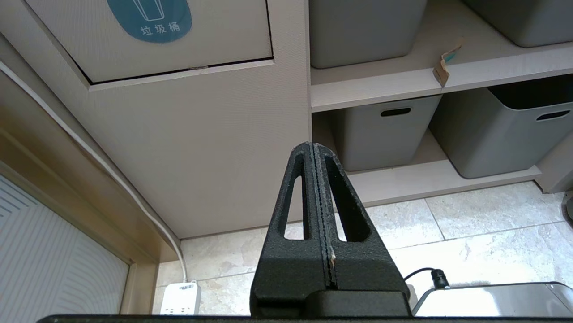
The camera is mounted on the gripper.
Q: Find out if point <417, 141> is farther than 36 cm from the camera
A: Yes
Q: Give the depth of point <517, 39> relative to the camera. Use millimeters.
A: Roughly 626 mm
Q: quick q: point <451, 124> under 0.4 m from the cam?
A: No
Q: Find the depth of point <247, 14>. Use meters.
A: Roughly 0.406 m
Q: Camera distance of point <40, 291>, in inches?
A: Roughly 19.0 in
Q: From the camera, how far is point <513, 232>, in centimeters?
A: Roughly 83.4 cm
